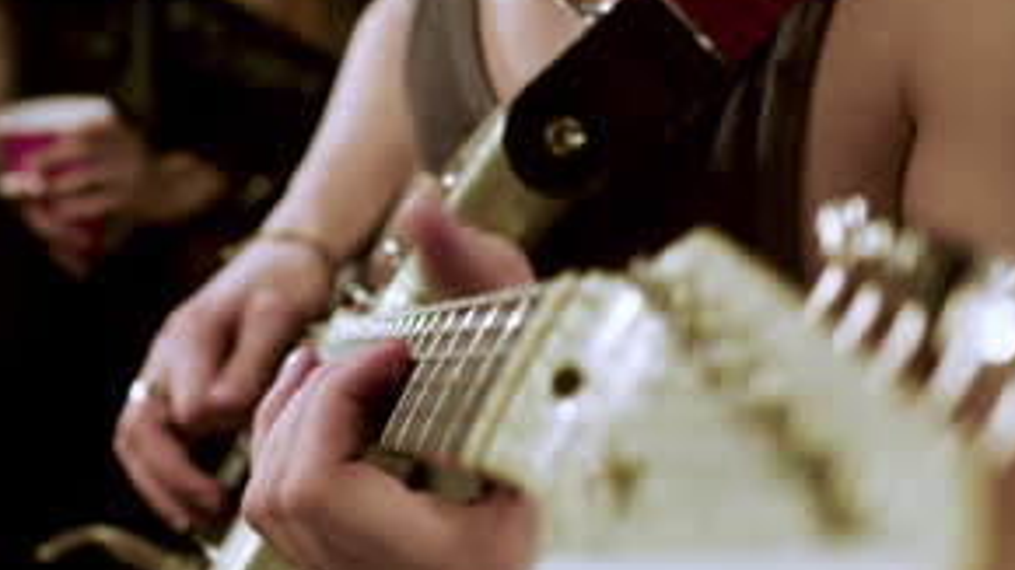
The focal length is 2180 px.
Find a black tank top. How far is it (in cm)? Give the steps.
Location: (645, 197)
Opposite edges: (414, 26), (799, 197)
Size in the image = √((799 - 414)² + (197 - 26)²) = 421 px
Physical size ≈ 19.2 cm
Depth = focal length · physical size / size in the image = 2180 · 19.2 / 421 = 99.4 cm
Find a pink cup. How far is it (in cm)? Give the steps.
Location: (43, 131)
Opposite edges: (29, 99), (99, 253)
Size in the image = √((99 - 29)² + (253 - 99)²) = 169 px
Physical size ≈ 11.1 cm
Depth = focal length · physical size / size in the image = 2180 · 11.1 / 169 = 143.2 cm
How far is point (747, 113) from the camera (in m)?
0.959
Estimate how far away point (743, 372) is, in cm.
61.8
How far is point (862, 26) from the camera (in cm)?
90.6
